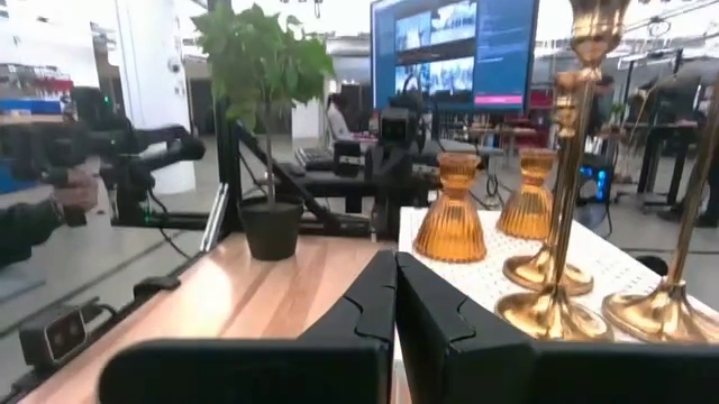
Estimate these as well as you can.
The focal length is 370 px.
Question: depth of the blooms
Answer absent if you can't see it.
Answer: absent

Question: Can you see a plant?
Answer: yes

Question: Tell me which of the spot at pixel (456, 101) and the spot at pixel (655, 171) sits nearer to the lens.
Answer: the spot at pixel (456, 101)

